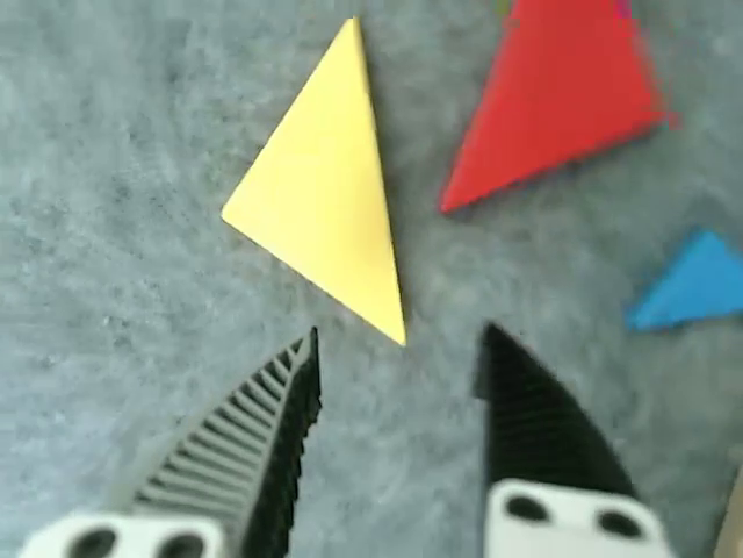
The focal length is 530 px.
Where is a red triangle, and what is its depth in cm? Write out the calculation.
Position in the image: (557, 98)
Edges: (504, 30), (558, 162)
Size in pixels = √((558 − 504)² + (162 − 30)²) = 143 px
True size ≈ 3.7 cm
Depth = focal length × true size / size in pixels = 530 × 3.7 / 143 = 13.7 cm
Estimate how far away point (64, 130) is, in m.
0.147
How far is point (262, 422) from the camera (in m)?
0.094
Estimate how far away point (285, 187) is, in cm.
15.0
